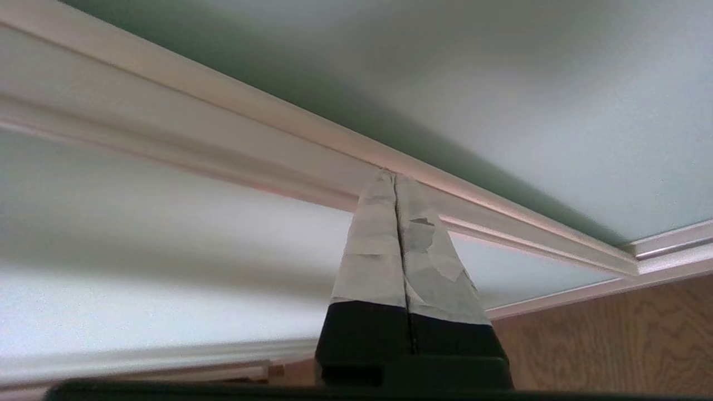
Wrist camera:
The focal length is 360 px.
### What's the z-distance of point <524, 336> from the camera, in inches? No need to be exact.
25 inches

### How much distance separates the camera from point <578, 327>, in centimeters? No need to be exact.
58 centimeters

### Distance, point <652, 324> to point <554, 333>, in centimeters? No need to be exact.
14 centimeters

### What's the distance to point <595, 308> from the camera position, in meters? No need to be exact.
0.57 meters

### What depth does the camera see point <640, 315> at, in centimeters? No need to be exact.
53 centimeters

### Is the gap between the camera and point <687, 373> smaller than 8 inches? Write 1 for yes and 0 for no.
0

